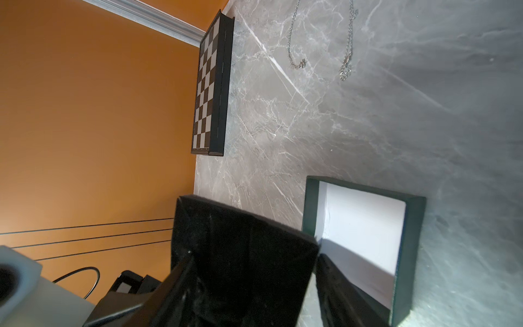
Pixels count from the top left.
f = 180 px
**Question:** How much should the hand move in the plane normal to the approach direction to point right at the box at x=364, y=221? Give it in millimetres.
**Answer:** Move the gripper 96 millimeters to the right and 32 millimeters down.

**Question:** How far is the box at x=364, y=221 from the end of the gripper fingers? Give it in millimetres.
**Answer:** The gap is 118 millimeters.

